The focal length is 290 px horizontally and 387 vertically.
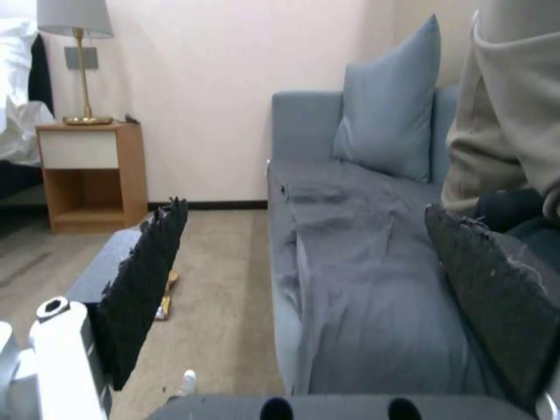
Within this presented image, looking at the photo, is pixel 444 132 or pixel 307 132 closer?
pixel 444 132

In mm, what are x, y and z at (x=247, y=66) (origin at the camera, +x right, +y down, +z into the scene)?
(-211, -686, 1786)

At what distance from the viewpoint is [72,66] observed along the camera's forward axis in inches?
67.33

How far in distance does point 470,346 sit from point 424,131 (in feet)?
2.826

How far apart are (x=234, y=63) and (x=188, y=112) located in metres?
0.380

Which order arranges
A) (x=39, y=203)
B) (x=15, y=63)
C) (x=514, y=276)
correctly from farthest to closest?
(x=39, y=203)
(x=15, y=63)
(x=514, y=276)

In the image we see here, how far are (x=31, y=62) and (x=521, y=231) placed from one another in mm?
2255

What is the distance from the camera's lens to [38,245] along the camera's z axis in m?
1.430

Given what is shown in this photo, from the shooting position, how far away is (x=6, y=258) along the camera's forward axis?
1306mm

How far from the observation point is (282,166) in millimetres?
1411

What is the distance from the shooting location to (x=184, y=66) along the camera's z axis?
5.784 ft

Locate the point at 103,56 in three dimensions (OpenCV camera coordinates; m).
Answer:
(-1.085, -0.709, 1.724)

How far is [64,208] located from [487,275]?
2.016 metres

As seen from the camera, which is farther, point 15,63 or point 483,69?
point 15,63

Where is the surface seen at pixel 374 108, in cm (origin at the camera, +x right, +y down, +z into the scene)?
(43.5, -36.3, 132.8)

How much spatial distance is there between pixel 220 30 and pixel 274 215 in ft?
4.316

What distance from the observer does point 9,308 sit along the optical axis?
1.007m

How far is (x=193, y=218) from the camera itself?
1.797m

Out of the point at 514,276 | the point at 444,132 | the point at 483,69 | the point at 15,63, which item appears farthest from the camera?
the point at 15,63

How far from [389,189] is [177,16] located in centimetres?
148.4

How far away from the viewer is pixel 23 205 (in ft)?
5.984

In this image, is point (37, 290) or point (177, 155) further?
point (177, 155)

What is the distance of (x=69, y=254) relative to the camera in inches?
53.32
